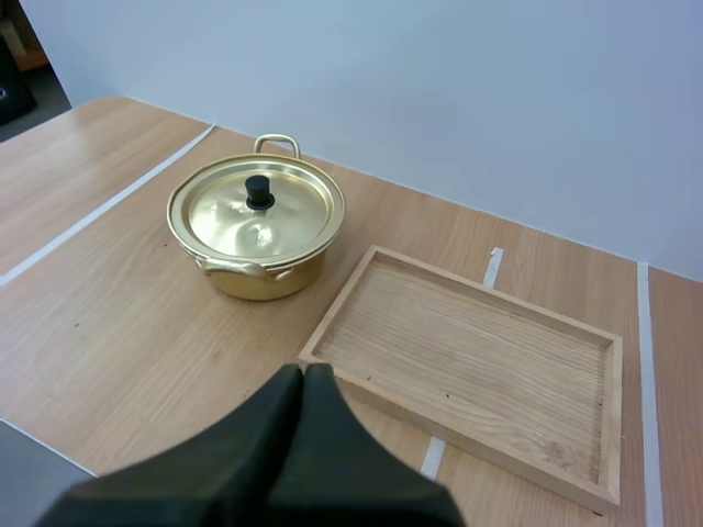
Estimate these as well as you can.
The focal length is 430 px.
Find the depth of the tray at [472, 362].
About 38.9 cm.
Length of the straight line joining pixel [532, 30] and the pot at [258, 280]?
34.4 cm or so.
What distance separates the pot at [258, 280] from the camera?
Looks like 35.7 cm.
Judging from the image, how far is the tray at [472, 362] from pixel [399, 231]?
About 19.2 cm, straight-line.
